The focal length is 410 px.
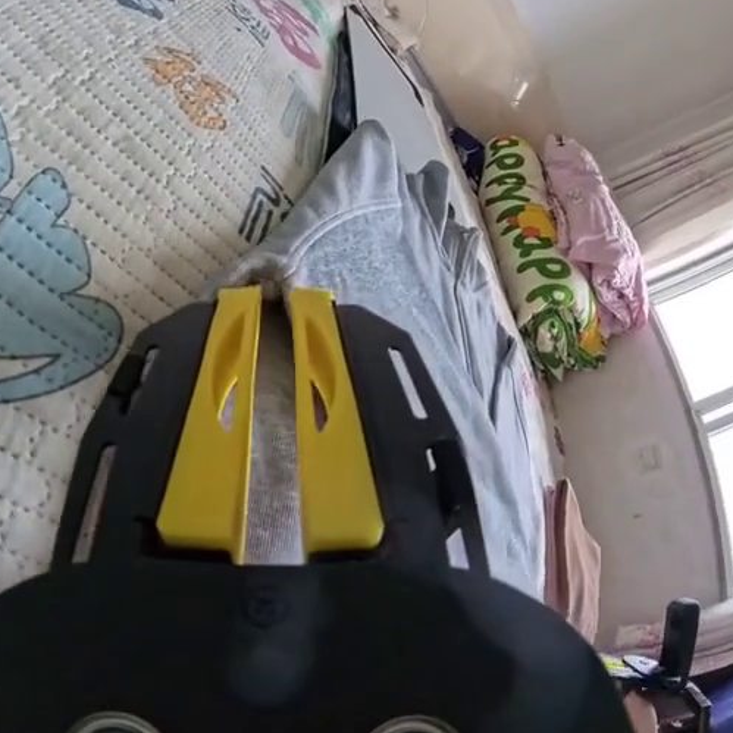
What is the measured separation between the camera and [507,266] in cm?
141.6

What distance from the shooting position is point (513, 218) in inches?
58.15

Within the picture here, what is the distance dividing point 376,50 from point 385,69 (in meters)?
0.11

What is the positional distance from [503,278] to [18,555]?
4.915 feet

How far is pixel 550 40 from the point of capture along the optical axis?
1.54m

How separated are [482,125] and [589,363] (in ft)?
4.14

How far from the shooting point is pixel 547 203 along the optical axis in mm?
1502

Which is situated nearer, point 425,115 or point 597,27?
point 425,115

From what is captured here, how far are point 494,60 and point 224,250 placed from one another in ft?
6.94

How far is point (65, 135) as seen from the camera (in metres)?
0.12

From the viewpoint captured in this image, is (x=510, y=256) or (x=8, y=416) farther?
(x=510, y=256)

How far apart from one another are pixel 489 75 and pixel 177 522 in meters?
2.24

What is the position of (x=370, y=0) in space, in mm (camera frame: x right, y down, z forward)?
(83, -1296, 1110)

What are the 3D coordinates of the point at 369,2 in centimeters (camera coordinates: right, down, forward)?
(7.7, -129.0, 111.2)

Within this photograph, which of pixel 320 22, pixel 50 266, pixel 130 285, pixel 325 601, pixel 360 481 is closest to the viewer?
pixel 325 601

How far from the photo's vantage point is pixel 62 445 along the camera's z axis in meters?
0.10

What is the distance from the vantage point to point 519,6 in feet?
4.65

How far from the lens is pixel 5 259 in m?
0.09

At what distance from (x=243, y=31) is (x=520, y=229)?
136.2 cm

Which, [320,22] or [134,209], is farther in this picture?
[320,22]

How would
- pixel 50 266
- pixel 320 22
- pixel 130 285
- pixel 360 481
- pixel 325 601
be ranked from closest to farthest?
pixel 325 601 < pixel 360 481 < pixel 50 266 < pixel 130 285 < pixel 320 22

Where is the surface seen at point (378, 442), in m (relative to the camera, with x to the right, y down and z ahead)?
(0.003, 0.015, 0.083)

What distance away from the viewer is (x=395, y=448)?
0.270ft
